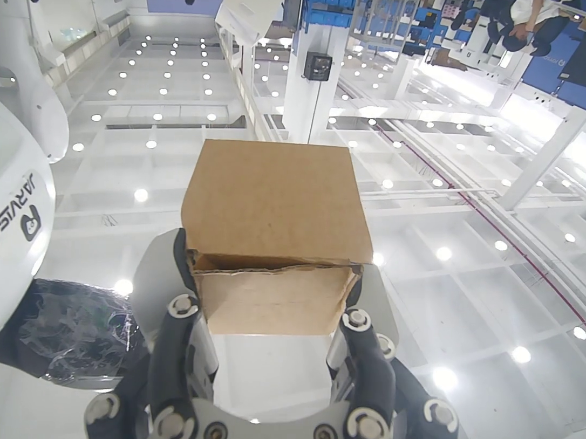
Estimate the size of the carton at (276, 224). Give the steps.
Actual span ≈ 10.2 cm
Endpoints: (275, 333), (277, 143)
Apparent span = √((277 − 275)² + (333 − 143)²) = 190 px
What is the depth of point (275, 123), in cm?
825.3
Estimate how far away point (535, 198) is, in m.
6.224
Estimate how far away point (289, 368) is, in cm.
617.1
